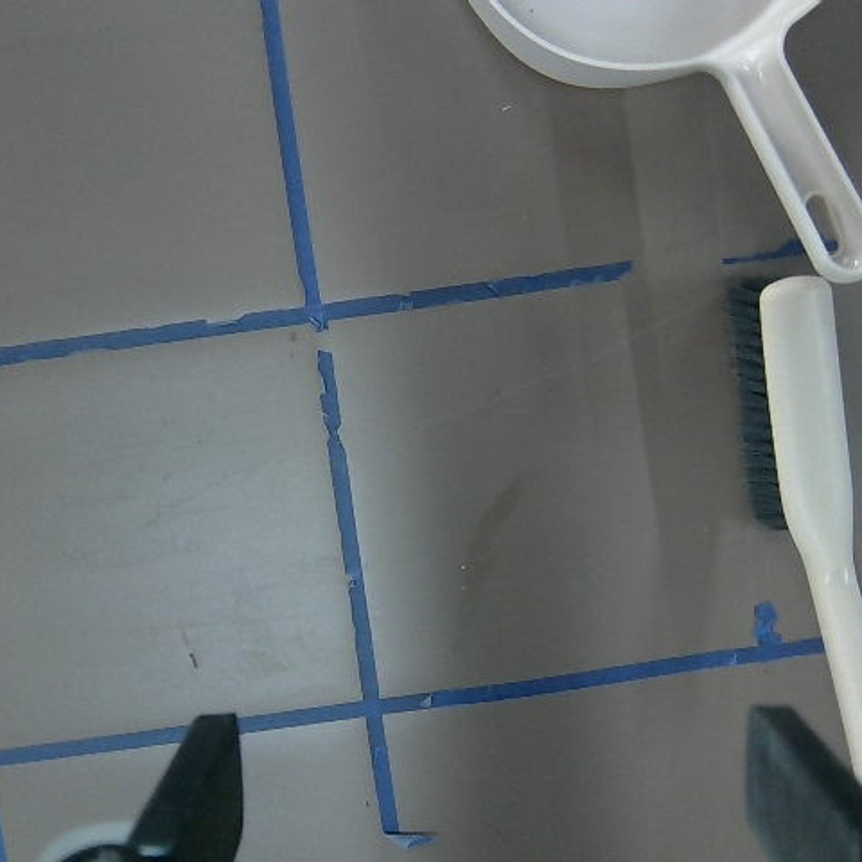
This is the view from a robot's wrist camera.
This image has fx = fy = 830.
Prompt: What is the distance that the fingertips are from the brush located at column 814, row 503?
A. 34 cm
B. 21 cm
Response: A.

